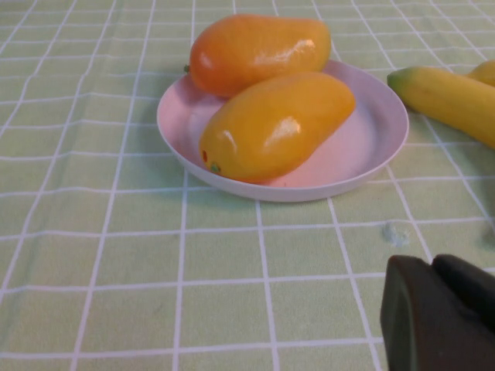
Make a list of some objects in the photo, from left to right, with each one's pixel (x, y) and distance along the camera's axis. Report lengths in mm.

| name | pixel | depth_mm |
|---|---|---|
| orange mango | [237, 52] | 361 |
| orange mango | [264, 132] | 288 |
| pink plate | [377, 129] | 367 |
| yellow banana | [464, 103] | 351 |
| yellow banana | [484, 73] | 396 |

